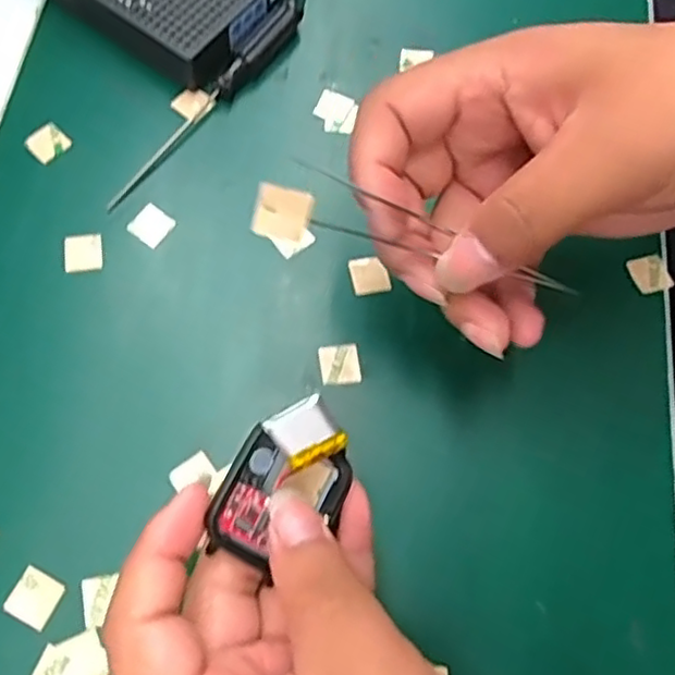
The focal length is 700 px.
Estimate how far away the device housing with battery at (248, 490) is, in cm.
21.4
